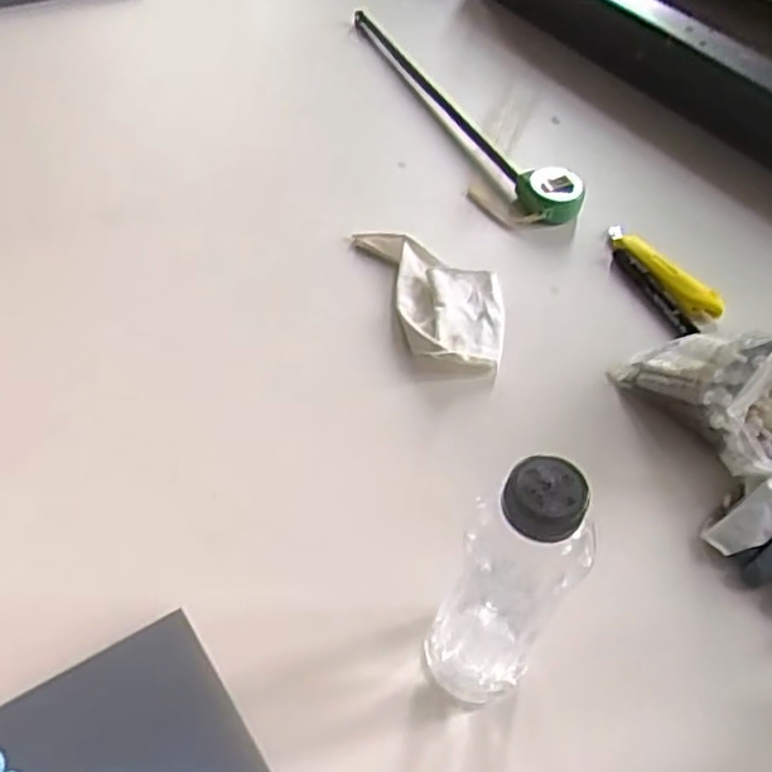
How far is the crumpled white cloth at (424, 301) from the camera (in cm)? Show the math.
Edge pixels: (349, 242), (505, 313)
Physical span ~ 16.7 cm
Apparent span = sqrt((505 - 349)**2 + (313 - 242)**2) = 171 px
Focal length ~ 780 px
Depth = focal length * physical span / apparent span = 780 * 16.7 / 171 = 76.2 cm
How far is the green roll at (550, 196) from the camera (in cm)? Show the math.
Edge pixels: (515, 192), (585, 192)
Physical span ~ 7.7 cm
Apparent span = 585 - 515 = 70 px
Depth = focal length * physical span / apparent span = 780 * 7.7 / 70 = 85.8 cm
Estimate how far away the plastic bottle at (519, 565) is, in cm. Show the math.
Edge pixels: (579, 468), (438, 686)
Physical span ~ 15.3 cm
Apparent span = sqrt((579 - 438)**2 + (686 - 468)**2) = 260 px
Depth = focal length * physical span / apparent span = 780 * 15.3 / 260 = 45.9 cm
